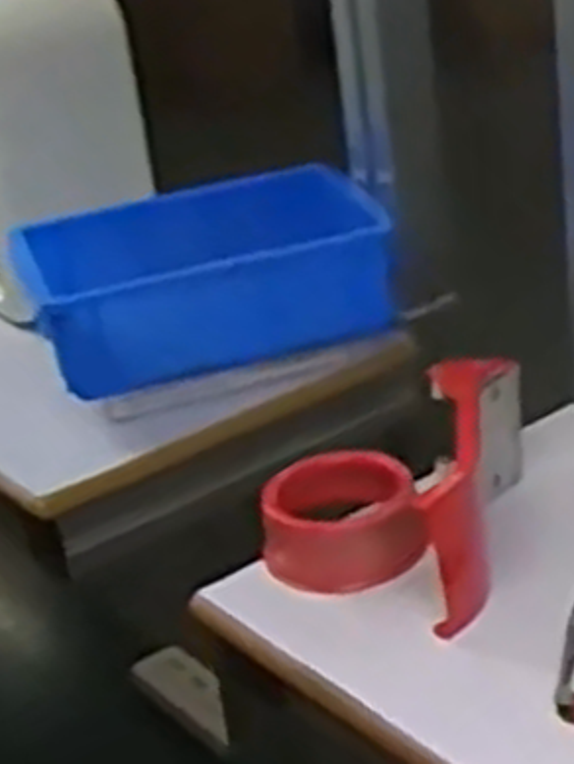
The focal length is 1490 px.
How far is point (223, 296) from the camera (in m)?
0.806
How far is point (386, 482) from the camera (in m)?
0.667
